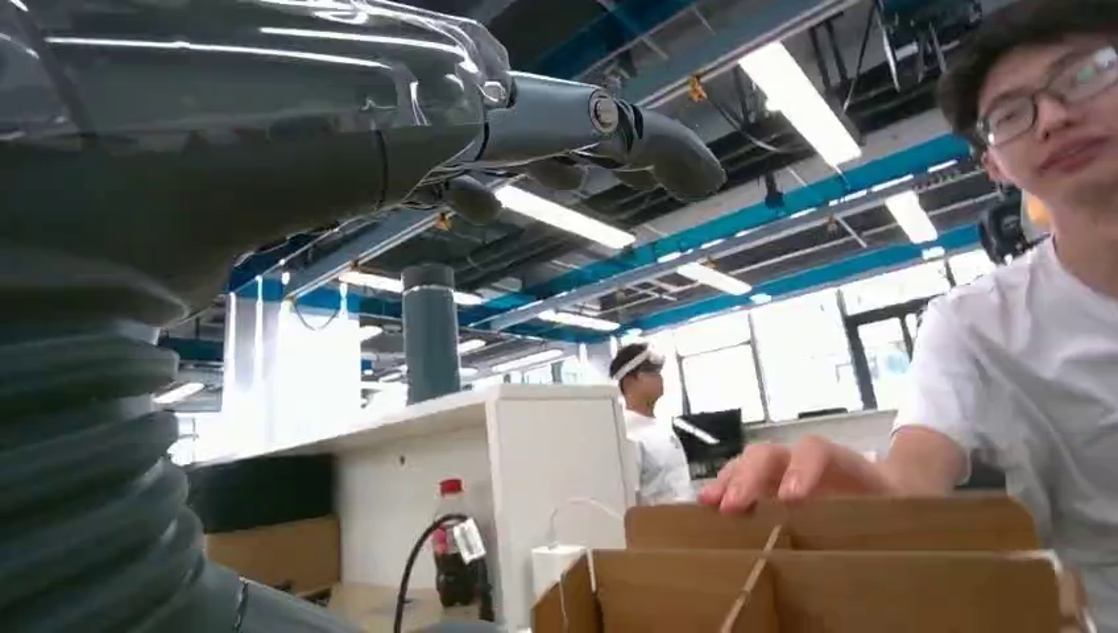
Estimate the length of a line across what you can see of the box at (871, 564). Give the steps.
True size ≈ 18.9 cm
Opposite edges: (574, 564), (1056, 564)
Size in the image = 1056 - 574 = 482 px
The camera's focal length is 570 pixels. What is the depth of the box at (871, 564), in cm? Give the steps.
Depth = focal length * true size / size in the image = 570 * 18.9 / 482 = 22.4 cm
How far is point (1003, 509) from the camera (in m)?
0.20
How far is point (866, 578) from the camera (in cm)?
20.3
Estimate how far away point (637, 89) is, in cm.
259.2
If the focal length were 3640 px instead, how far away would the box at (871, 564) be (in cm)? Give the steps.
Depth = focal length * true size / size in the image = 3640 * 18.9 / 482 = 142.7 cm
